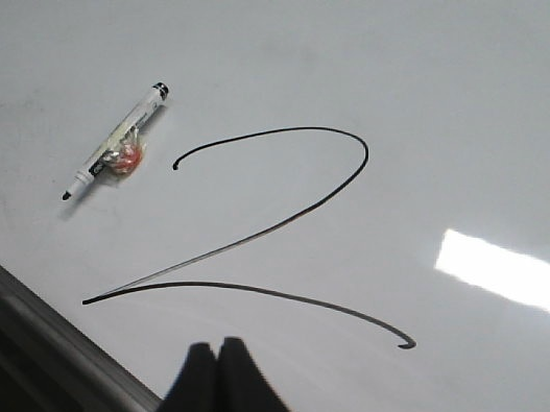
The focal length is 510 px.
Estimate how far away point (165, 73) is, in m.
0.498
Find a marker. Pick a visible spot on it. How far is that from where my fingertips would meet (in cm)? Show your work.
Where the fingertips would meet: at (223, 378), depth ≈ 11.7 cm
Marker: at (105, 153), depth ≈ 43.8 cm
Forward = object depth − fingertip depth = 43.8 − 11.7 = 32.1 cm
Right of the fingertips ≈ -9.9 cm
Down from the fingertips ≈ -10.5 cm
Distance = √(forward² + right² + down²) = √(32.1² + (-9.9)² + (-10.5)²) = 35.2 cm
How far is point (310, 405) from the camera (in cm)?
31.1
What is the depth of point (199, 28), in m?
0.516
